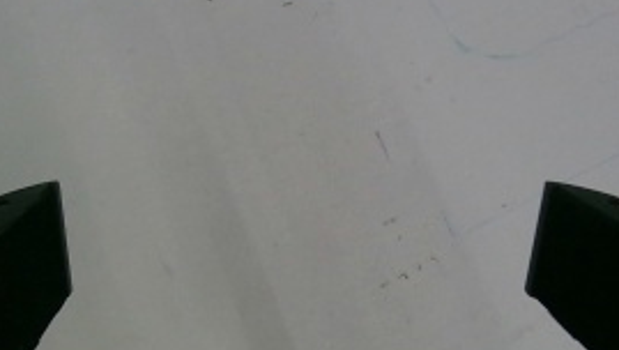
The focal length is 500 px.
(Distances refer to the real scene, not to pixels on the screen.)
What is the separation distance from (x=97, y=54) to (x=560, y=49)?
0.25 m

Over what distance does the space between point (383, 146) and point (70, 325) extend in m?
0.17

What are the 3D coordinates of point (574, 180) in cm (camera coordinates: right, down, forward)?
(13.8, 0.3, 28.0)

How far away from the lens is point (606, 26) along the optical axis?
0.987ft

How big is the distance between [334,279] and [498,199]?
0.10 metres

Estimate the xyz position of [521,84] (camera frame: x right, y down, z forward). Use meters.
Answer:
(0.113, -0.049, 0.284)

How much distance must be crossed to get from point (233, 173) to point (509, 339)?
0.520 ft

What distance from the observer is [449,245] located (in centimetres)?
26.1

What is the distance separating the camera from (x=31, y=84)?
0.767 feet

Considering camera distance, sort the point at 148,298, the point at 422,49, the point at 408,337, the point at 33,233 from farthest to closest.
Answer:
the point at 422,49 > the point at 408,337 > the point at 148,298 > the point at 33,233

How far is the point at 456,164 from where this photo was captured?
0.27m

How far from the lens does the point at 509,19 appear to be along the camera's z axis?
290 mm

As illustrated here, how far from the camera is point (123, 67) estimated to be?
0.24m

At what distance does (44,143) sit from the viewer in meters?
0.23

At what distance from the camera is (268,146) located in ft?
0.82

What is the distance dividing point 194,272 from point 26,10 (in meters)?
0.16

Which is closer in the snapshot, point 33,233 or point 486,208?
point 33,233

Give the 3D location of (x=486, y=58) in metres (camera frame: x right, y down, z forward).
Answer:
(0.095, -0.063, 0.283)

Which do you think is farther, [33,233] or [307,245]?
[307,245]

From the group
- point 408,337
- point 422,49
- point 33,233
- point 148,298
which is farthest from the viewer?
point 422,49

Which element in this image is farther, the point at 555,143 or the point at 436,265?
the point at 555,143

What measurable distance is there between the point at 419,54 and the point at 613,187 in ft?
0.41

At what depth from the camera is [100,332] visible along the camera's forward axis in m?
0.22
